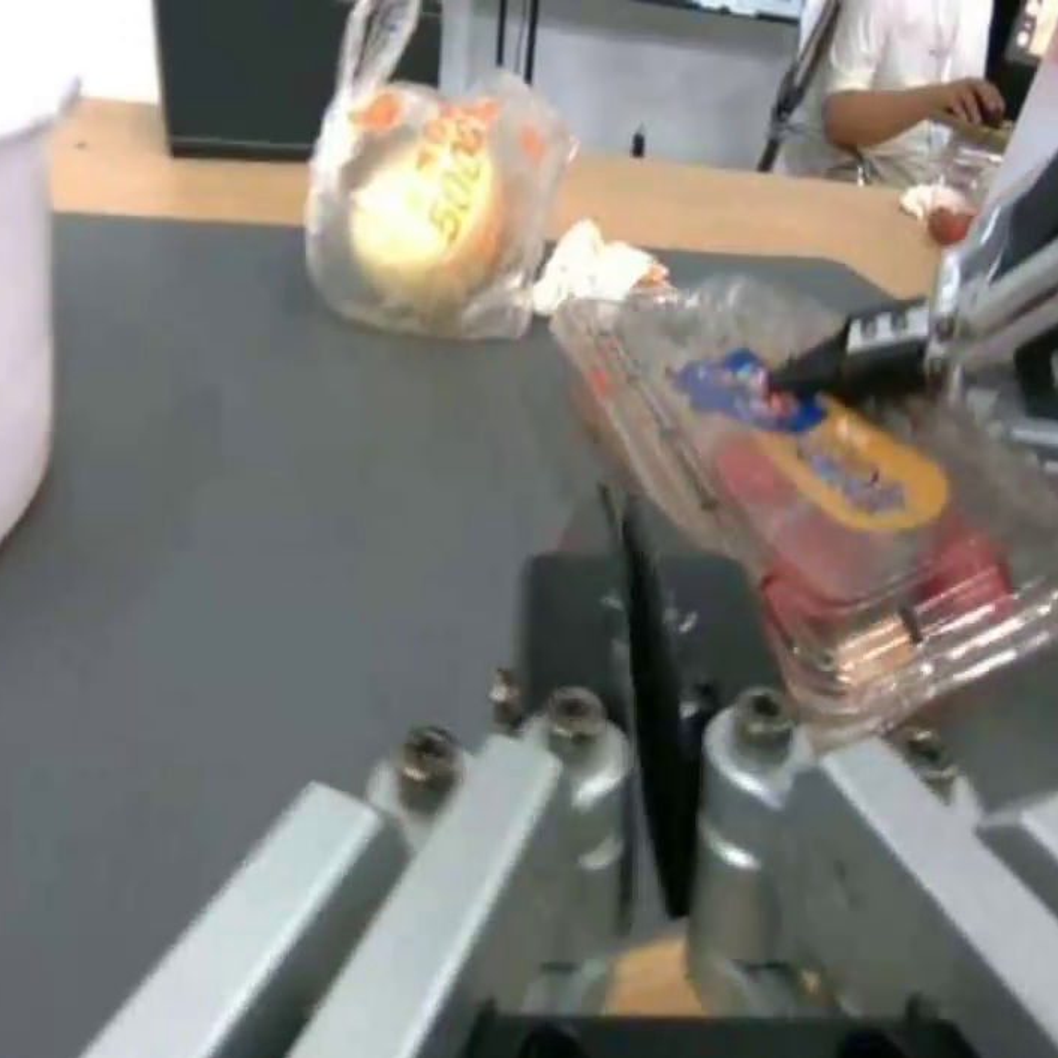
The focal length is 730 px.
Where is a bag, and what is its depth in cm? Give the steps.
Position in the image: (430, 185)
Edges: (317, 142), (551, 203)
Span in the image = sqrt((551 - 317)^2 + (203 - 142)^2) = 242 px
Actual span: about 11.3 cm
Depth = focal length * actual span / span in the image = 730 * 11.3 / 242 = 34.1 cm
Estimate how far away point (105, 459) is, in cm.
24.6
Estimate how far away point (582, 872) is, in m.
0.088
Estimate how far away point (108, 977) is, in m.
0.134
